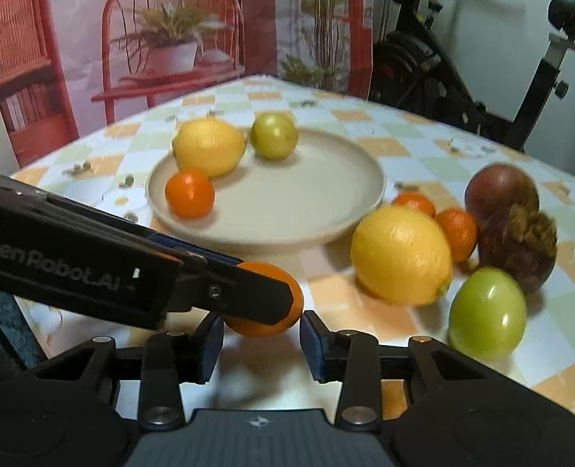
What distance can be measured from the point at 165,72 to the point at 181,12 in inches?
7.29

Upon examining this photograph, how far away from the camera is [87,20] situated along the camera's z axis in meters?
0.643

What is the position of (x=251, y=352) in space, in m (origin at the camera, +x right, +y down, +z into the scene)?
(-0.018, 0.063, 0.172)

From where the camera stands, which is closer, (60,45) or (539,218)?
(539,218)

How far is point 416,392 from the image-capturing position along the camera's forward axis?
0.071 metres

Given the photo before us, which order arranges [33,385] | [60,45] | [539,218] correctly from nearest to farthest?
[33,385] → [539,218] → [60,45]

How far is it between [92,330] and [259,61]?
99.5 centimetres

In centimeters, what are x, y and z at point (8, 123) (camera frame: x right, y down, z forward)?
(-76.6, -31.3, 66.7)

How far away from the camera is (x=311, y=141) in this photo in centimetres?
34.1

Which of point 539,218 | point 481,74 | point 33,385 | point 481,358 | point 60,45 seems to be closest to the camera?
point 33,385

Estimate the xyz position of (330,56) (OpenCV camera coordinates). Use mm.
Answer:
(158, -610, 1058)

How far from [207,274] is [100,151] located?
1.229 ft

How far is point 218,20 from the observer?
0.829 metres

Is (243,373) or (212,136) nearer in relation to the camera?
(243,373)

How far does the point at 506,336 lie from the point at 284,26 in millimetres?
1067

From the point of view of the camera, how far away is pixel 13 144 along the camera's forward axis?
708 millimetres

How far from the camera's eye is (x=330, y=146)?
0.330 metres

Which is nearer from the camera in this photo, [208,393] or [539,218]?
[208,393]

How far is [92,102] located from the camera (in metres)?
0.784

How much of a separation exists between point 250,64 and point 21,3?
2.371 ft

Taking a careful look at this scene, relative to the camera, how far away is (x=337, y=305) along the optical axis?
200 millimetres

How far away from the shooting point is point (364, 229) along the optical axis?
7.57 inches

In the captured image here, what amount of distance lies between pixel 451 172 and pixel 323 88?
897mm
